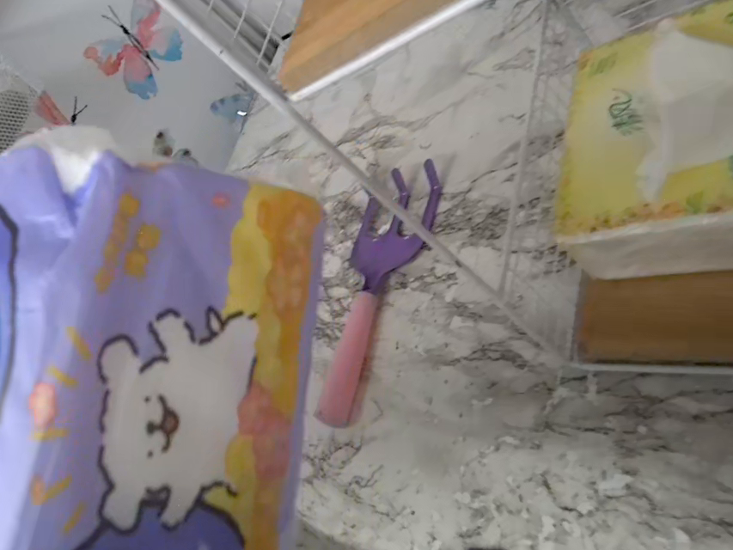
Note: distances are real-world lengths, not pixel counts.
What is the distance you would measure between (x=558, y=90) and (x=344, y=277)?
208 mm

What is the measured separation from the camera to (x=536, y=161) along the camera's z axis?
0.46 meters

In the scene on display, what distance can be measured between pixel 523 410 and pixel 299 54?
252 millimetres

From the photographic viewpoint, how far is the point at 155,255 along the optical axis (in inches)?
3.17

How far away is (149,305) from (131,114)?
77.1cm

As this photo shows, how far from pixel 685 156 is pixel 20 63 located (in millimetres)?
695

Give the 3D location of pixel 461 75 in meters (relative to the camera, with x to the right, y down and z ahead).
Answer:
(0.075, -0.164, 0.549)

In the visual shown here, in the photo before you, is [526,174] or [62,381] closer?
[62,381]

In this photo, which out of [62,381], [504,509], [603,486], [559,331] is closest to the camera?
[62,381]

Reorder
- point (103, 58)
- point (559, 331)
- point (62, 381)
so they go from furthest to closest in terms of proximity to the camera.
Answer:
point (103, 58)
point (559, 331)
point (62, 381)

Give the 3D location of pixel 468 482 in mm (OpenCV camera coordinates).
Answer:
(55, 116, 383)

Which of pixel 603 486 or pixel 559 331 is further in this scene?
pixel 559 331

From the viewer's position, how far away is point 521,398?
387mm

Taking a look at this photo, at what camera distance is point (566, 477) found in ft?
1.16

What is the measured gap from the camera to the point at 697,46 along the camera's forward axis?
12.96 inches

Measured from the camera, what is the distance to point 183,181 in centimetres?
8.3

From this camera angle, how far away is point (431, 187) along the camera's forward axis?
0.51 metres

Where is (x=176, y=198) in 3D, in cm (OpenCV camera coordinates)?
(-2.8, -1.1, 8.2)

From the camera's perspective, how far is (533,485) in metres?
0.36

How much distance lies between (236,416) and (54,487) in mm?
29

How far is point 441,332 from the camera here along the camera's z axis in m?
0.44

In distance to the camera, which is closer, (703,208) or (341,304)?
(703,208)

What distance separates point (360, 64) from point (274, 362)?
0.13m
